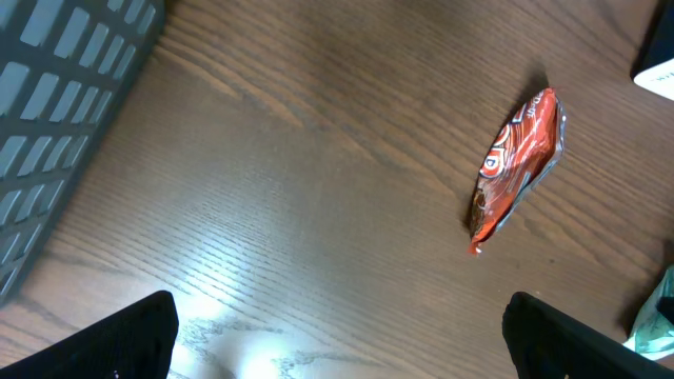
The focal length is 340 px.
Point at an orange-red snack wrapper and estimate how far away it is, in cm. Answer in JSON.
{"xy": [524, 152], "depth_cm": 31.4}
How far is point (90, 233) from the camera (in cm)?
29.8
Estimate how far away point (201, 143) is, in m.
0.30
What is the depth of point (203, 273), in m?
0.31
